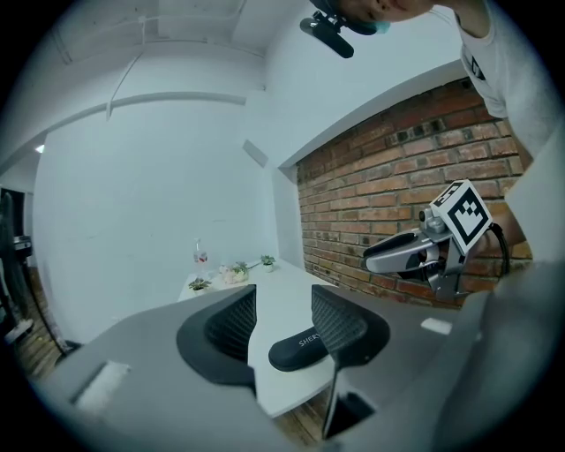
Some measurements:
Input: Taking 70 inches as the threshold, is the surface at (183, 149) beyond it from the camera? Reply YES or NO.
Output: NO
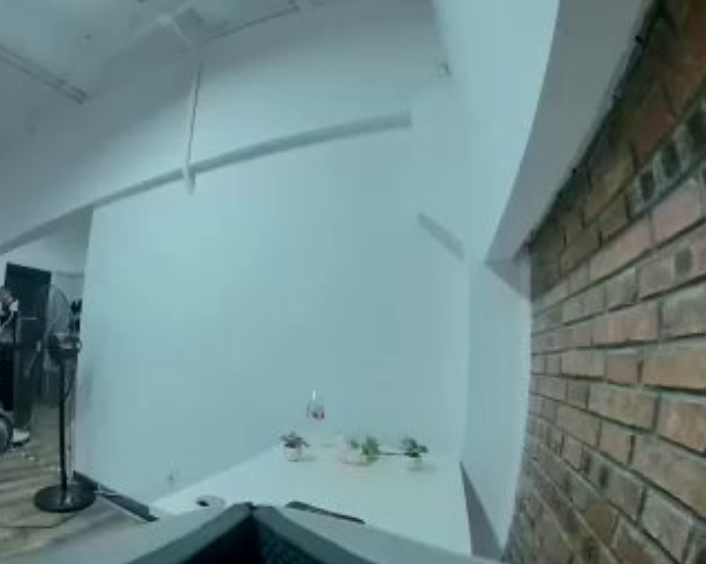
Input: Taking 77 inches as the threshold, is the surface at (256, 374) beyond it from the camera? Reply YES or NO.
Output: NO
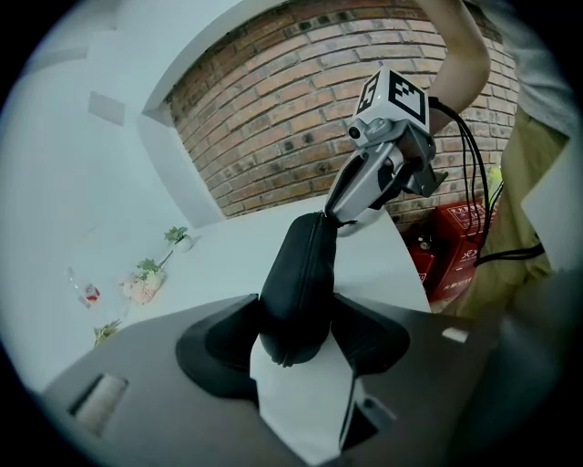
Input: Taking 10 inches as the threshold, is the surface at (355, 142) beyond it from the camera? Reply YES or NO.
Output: NO
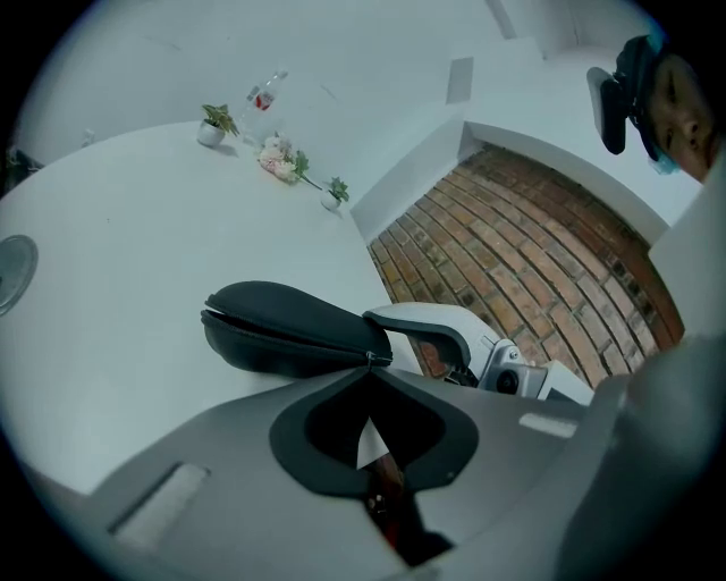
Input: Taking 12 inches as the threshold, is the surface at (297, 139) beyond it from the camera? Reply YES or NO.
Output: YES
